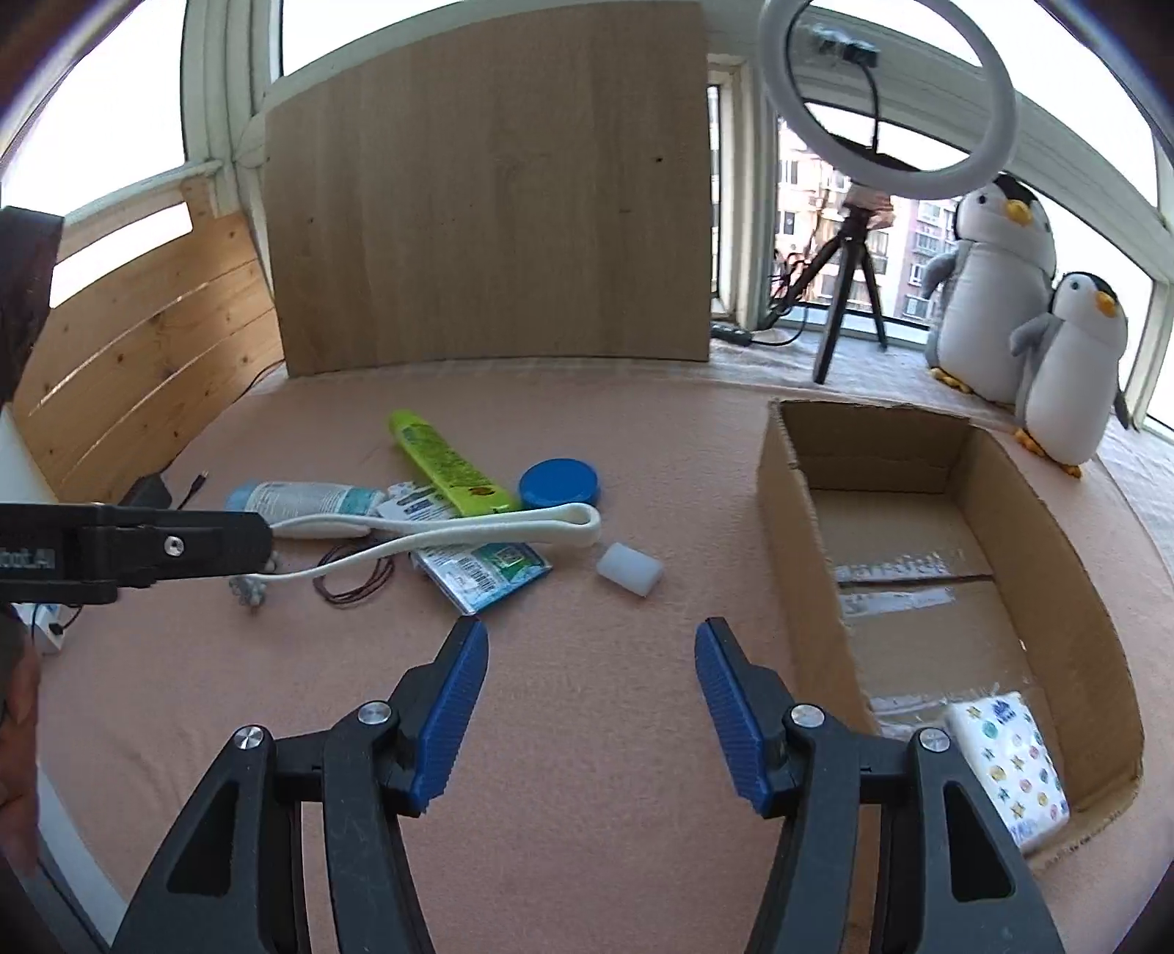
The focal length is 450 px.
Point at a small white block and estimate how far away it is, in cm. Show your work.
Pixel: (629, 568)
Edges: (604, 555), (656, 582)
Size in the image = sqrt((656 - 604)**2 + (582 - 555)**2) = 59 px
Actual size ~ 3.0 cm
Depth = focal length * actual size / size in the image = 450 * 3.0 / 59 = 22.9 cm
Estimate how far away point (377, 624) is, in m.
0.220
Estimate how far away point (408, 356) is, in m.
0.476
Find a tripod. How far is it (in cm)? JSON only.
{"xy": [850, 240], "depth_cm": 34.8}
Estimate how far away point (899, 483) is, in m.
0.256
